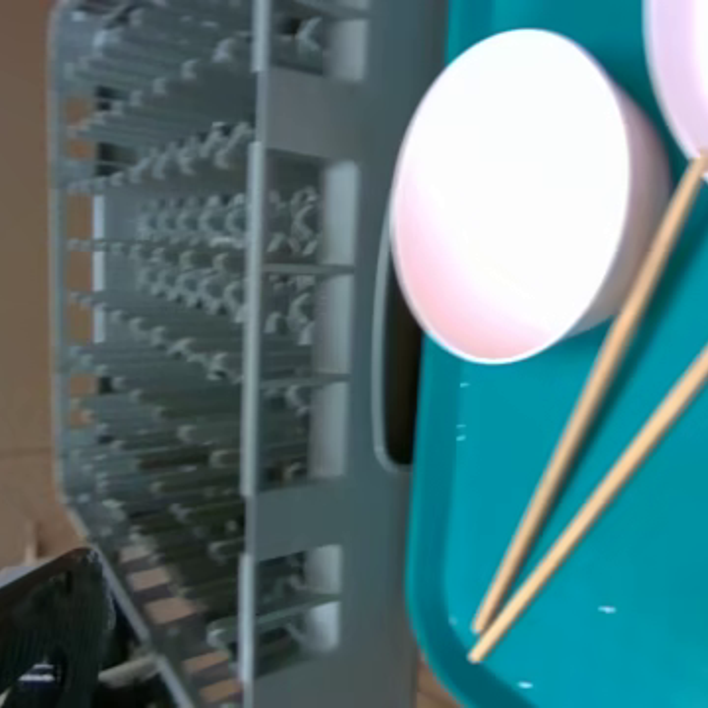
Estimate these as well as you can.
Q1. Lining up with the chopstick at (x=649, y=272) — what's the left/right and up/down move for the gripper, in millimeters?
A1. right 81, up 5

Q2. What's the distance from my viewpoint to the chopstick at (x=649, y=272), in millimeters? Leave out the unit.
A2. 218

